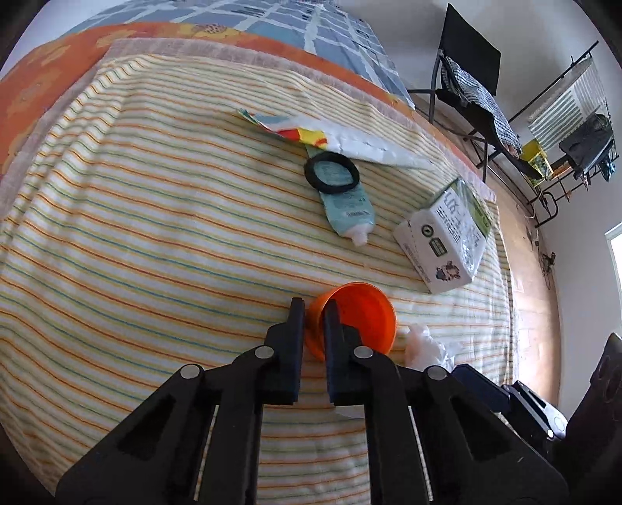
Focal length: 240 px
Which is the closer of the two, the orange cup at x=360, y=319 or the spot at pixel x=418, y=267? Reply in plain English.
The orange cup at x=360, y=319 is nearer the lens.
Tell me how far it is between the orange cup at x=360, y=319 and the spot at pixel x=118, y=276. Reply in plain English.
It's about 130 mm.
At what distance from the camera does the striped cloth at x=156, y=233 appear? Reply in plain English.
The striped cloth at x=156, y=233 sits about 106 mm away.
Say whether the spot at pixel x=476, y=75 is located less than 700 mm from the camera that shot this. Reply YES or NO.
NO.
I need to know which of the spot at pixel x=367, y=304 and the spot at pixel x=241, y=90 is farther from the camera. Reply in plain English.
Farther: the spot at pixel x=241, y=90
If you stretched a string from the spot at pixel x=367, y=304 straight to the striped cloth at x=156, y=233, how long would it be? Reply in plain English.
Best guess: 119 mm.
